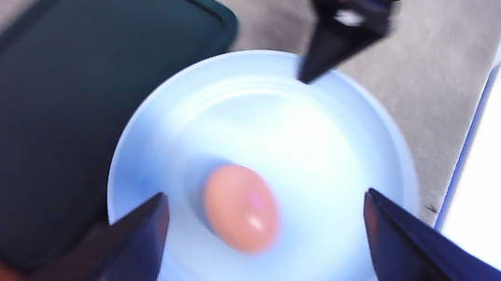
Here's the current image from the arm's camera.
gripper aperture needed for the egg seen at x=240, y=206 (millimetres)?
To fit around the egg seen at x=240, y=206, the fingers should spread 44 mm.
how far between the plate seen at x=322, y=142 and the egg seen at x=240, y=206
[millimetres]
The plate seen at x=322, y=142 and the egg seen at x=240, y=206 sit about 89 mm from each other.
Can you tell how far the egg seen at x=240, y=206 is from the camera (millimetres)?
The egg seen at x=240, y=206 is at a depth of 270 mm.
